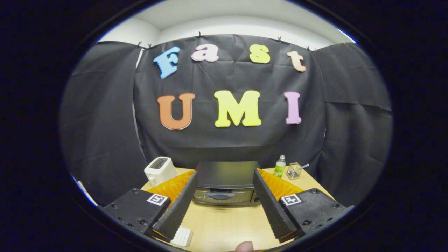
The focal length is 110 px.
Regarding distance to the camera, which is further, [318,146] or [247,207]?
[318,146]

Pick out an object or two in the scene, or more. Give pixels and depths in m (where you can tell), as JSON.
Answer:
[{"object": "small green-labelled bottle", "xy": [280, 166], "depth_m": 0.580}, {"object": "wooden table", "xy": [224, 224]}, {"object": "clear glass cup", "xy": [293, 171]}, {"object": "dark handle", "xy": [221, 196], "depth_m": 0.351}, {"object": "white pop-up toaster", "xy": [160, 170], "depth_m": 0.489}, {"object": "black toaster oven", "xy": [226, 182], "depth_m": 0.401}]

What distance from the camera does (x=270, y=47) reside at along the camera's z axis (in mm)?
759

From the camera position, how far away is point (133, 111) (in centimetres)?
75.1

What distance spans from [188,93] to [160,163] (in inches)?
24.18

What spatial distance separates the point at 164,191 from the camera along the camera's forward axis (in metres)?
0.079

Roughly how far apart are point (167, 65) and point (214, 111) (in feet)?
2.216

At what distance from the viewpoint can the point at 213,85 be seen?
0.817 m

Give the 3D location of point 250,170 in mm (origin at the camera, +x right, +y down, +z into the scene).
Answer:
(104, 232, 482)

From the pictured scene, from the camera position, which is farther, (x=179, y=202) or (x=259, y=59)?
(x=259, y=59)

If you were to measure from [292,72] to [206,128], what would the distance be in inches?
38.41

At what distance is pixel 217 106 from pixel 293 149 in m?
0.802

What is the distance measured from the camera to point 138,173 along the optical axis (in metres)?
0.694

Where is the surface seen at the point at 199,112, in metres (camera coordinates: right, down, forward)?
(-0.211, -0.135, 0.841)

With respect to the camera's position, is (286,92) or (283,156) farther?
(286,92)

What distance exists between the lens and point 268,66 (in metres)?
0.800

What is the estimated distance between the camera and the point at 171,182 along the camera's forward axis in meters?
0.101

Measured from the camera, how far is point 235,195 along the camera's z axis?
37.1cm
